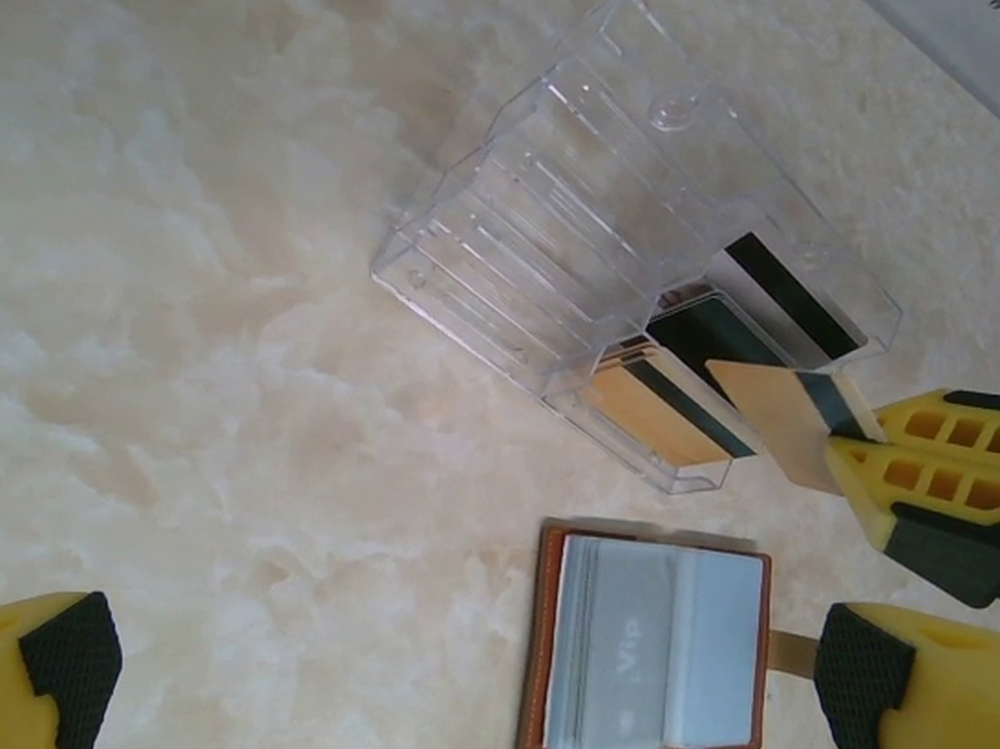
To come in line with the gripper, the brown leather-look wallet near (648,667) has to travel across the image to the left.
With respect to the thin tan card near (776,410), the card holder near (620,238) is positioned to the left in the frame.
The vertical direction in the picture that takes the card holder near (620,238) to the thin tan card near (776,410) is down.
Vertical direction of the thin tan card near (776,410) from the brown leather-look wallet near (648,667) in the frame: up
